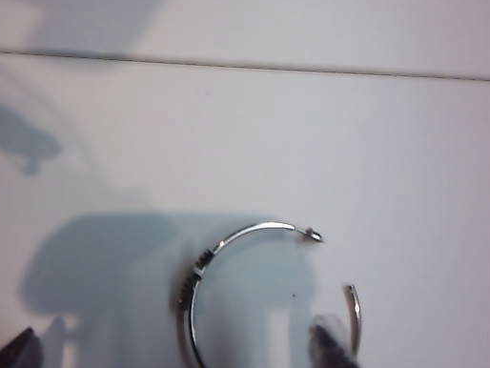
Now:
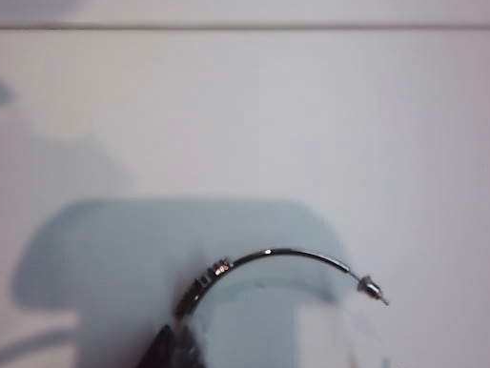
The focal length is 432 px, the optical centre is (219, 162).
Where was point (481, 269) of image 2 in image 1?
[478, 299]
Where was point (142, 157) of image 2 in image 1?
[202, 185]
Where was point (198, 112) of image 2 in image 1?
[249, 149]
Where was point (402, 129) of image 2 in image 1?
[419, 175]
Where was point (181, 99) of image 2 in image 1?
[235, 137]
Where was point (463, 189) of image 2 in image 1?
[467, 230]
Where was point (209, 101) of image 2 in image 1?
[258, 140]
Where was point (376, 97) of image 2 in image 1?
[397, 146]
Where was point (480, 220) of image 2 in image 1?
[480, 258]
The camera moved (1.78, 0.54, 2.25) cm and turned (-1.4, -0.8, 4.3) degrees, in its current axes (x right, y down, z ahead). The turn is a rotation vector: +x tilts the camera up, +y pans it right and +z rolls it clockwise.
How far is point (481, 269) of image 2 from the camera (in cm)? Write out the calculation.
In image 1: (478, 299)
Lens distortion: small
Corrected for the turn = (478, 299) rotated by (1.4, 0.8, -4.3) degrees = (494, 269)
Disparity in x = 494 - 481 = 13 px
Pixels from centre = 494 - 219 = 275 px
Depth = (focal length * move right - pixels from centre * move ahead) / disparity = (432 * 1.78 - 275 * 2.25) / 13 = (768.96 - 618.75) / 13 = 150.21 / 13 = 11.6 cm
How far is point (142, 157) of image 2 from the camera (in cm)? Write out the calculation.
In image 1: (202, 185)
Lens distortion: small
Corrected for the turn = (202, 185) rotated by (1.4, 0.8, -4.3) degrees = (209, 175)
Disparity in x = 209 - 142 = 67 px
Pixels from centre = 209 - 219 = -10 px
Depth = (focal length * move right - pixels from centre * move ahead) / disparity = (432 * 1.78 - (-10) * 2.25) / 67 = (768.96 - (-22.5)) / 67 = 791.46 / 67 = 11.8 cm
